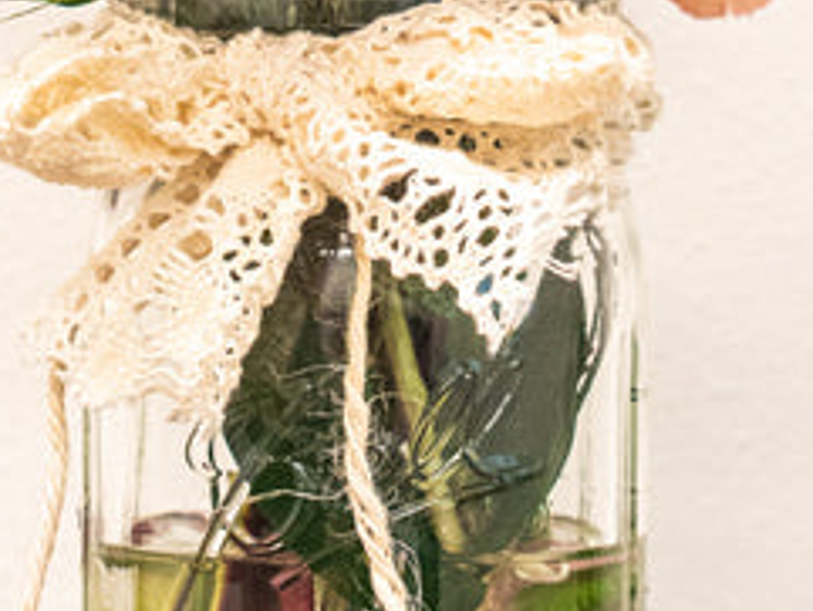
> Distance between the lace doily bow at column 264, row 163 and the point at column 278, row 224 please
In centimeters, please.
1.2 cm
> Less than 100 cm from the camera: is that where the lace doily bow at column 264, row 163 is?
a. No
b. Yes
b
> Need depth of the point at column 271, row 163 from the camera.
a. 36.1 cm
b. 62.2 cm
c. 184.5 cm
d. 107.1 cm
b
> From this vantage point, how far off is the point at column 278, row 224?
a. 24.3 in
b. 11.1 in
a
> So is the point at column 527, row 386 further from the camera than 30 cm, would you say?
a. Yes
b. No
a
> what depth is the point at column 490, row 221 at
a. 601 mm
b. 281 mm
a
